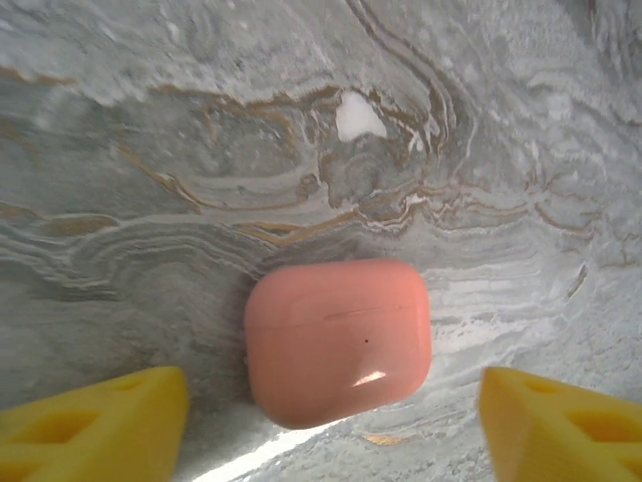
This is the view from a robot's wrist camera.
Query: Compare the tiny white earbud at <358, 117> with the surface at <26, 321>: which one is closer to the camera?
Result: the surface at <26, 321>
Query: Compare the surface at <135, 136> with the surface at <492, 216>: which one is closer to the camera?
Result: the surface at <135, 136>
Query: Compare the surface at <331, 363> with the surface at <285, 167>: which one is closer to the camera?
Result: the surface at <331, 363>
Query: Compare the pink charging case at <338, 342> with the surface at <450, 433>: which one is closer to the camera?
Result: the pink charging case at <338, 342>
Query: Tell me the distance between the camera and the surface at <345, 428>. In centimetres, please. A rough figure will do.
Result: 13 cm
